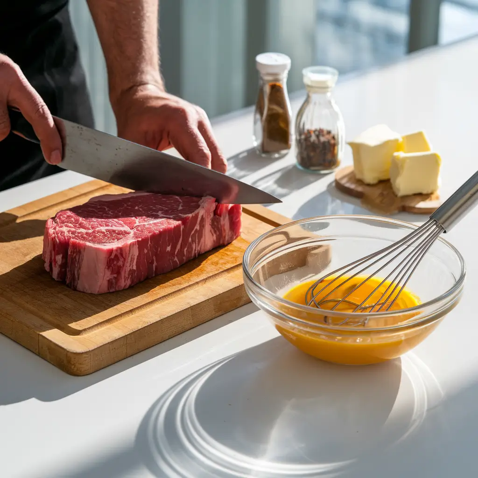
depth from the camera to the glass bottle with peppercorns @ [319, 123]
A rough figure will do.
1.23 meters.
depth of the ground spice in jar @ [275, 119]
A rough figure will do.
1.27 meters.
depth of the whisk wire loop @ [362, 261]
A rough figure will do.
0.87 meters.
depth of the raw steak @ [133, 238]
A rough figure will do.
0.98 meters.
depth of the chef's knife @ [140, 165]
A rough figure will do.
1.06 meters.
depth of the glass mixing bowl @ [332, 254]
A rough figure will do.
0.98 meters.
